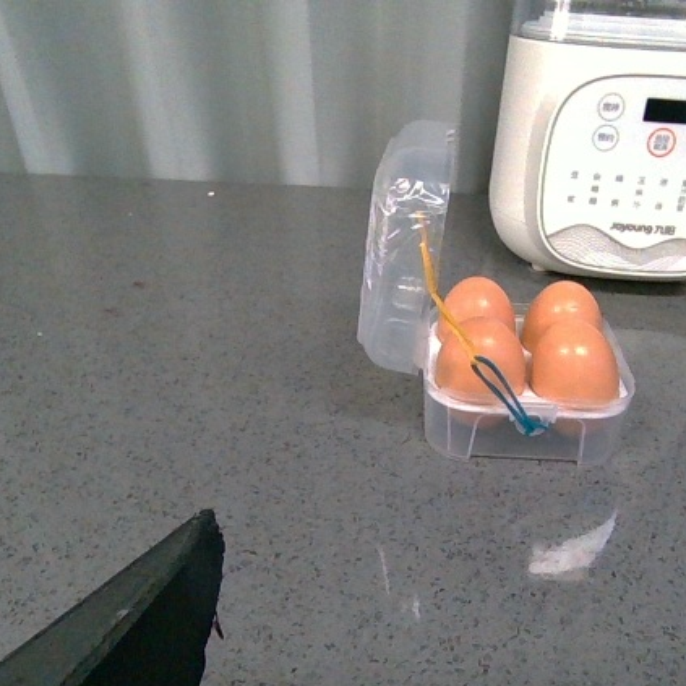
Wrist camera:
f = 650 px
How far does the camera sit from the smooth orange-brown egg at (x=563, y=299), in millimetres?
334mm

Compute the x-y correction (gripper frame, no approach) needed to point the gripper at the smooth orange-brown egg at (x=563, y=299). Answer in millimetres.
right: 62mm and down: 53mm

